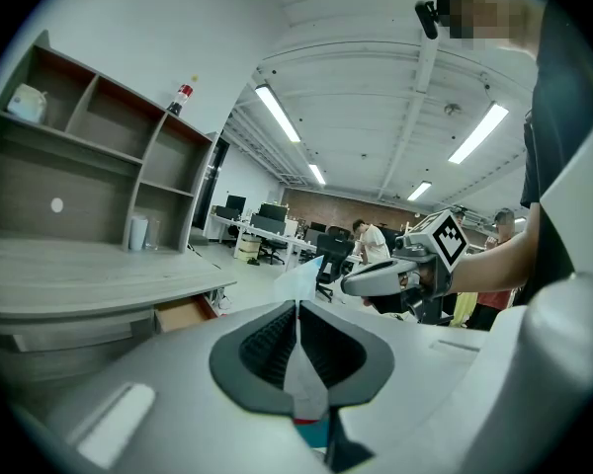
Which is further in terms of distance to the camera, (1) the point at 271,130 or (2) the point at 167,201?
(1) the point at 271,130

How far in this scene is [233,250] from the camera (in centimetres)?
366.5

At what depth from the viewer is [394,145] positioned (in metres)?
2.16

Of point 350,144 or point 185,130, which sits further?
point 350,144

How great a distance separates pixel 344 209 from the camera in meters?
4.85

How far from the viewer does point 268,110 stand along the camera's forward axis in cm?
213.4

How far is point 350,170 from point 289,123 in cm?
240.2

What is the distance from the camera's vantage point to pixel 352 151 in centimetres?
284.1

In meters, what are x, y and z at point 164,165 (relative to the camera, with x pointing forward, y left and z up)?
(0.505, 0.603, 0.319)

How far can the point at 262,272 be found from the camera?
2783mm

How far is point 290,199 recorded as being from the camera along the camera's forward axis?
5470mm

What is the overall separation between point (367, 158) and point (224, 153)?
3494mm

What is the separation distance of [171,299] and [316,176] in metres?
4.18

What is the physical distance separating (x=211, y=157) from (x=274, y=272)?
10.364ft

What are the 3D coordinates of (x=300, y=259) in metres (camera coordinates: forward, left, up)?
(3.968, -0.118, -0.597)

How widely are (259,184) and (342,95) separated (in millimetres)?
3758

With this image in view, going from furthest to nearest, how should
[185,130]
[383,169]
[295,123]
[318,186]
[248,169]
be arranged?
1. [318,186]
2. [248,169]
3. [383,169]
4. [295,123]
5. [185,130]

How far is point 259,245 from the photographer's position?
11.260 feet

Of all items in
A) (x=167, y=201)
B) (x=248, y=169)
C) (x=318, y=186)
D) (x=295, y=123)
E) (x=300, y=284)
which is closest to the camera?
(x=300, y=284)

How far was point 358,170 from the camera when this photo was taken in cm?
356.8

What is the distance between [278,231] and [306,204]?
2.85 m

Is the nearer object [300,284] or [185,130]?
[300,284]

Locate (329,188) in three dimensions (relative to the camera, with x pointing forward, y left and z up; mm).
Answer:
(4917, -1145, 1688)
